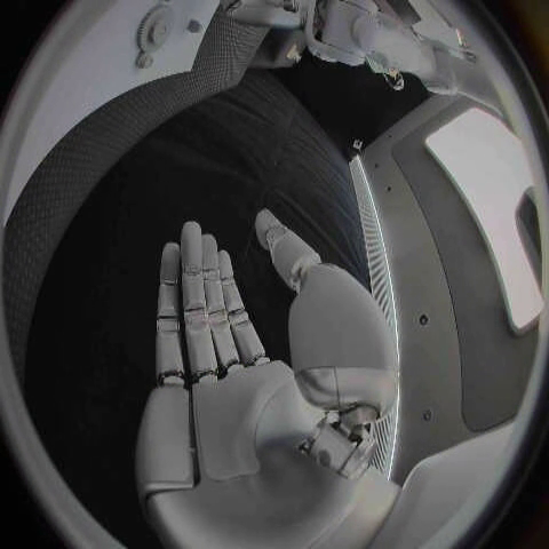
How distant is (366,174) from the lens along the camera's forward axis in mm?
2075

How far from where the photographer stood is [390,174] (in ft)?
5.713

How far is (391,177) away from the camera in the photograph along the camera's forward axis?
1.715 meters
